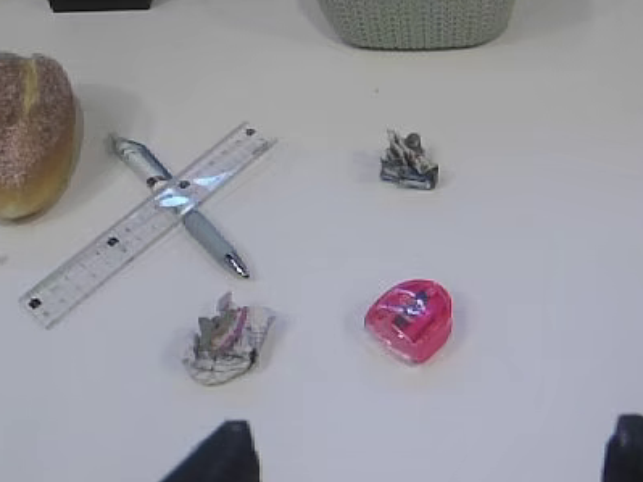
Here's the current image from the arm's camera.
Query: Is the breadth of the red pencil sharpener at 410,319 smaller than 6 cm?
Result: Yes
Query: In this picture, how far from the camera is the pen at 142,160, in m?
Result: Approximately 0.467 m
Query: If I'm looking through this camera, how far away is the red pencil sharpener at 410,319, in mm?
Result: Approximately 381 mm
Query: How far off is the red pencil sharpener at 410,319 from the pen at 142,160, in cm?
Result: Approximately 20.2 cm
